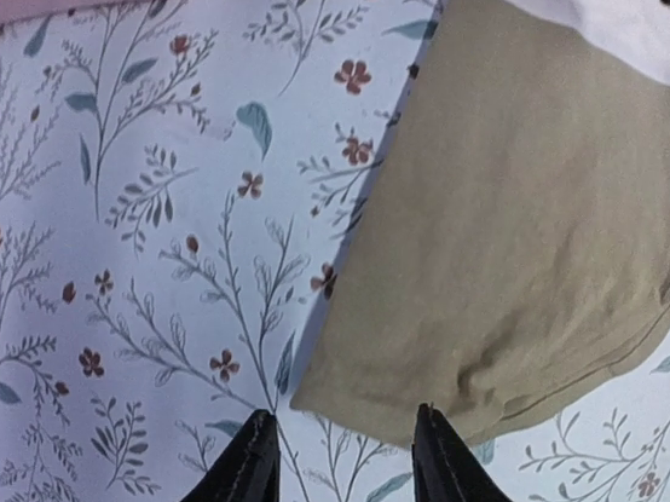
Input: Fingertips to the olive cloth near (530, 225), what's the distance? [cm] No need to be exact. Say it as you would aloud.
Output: twelve centimetres
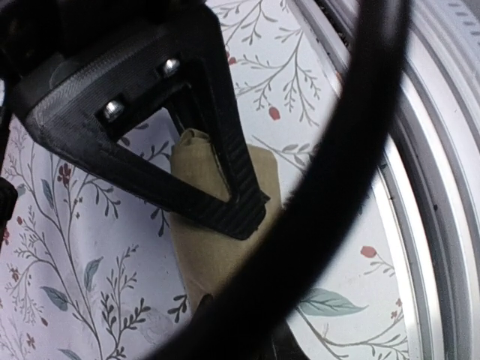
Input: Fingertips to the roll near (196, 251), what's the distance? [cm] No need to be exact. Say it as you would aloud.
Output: three centimetres
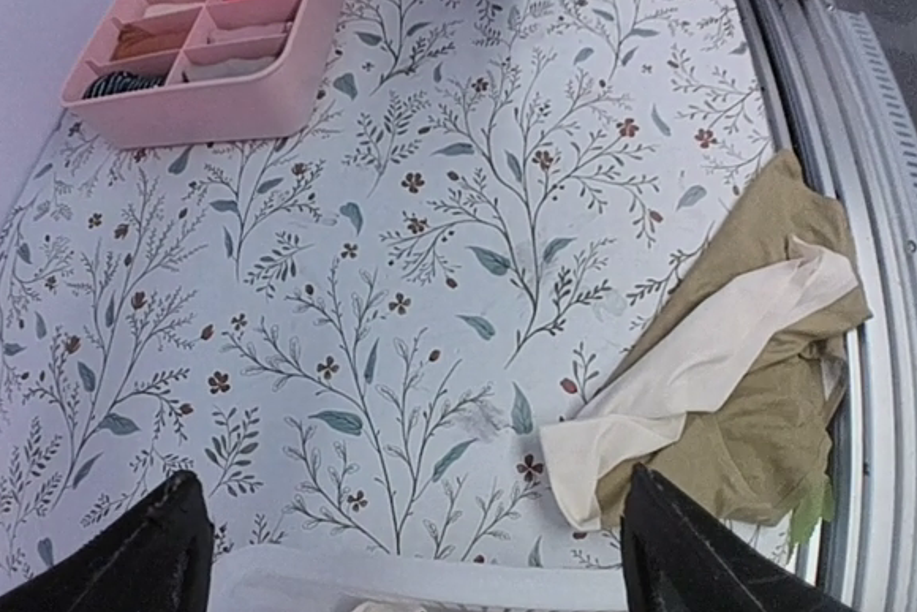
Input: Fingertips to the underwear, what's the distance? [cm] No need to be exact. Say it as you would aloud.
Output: twenty-seven centimetres
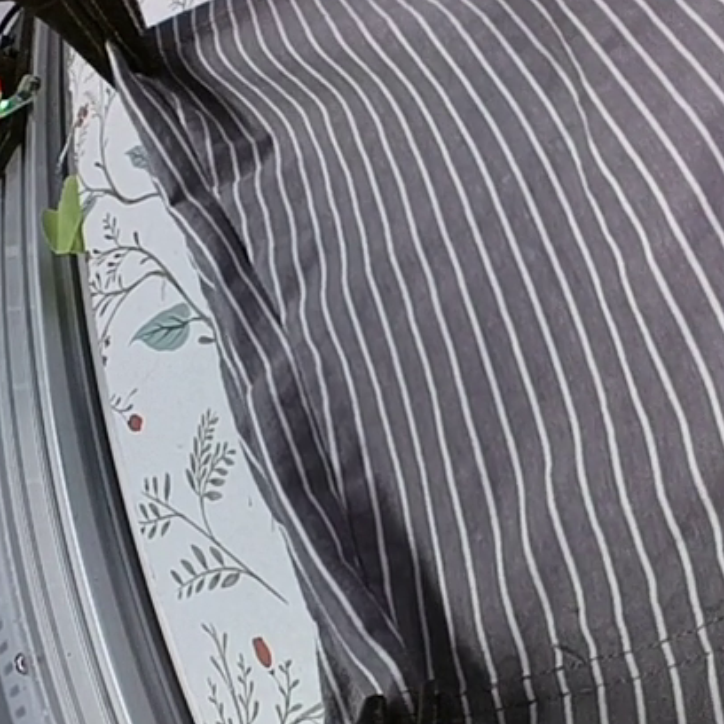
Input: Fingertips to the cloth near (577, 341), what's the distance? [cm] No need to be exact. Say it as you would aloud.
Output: seven centimetres
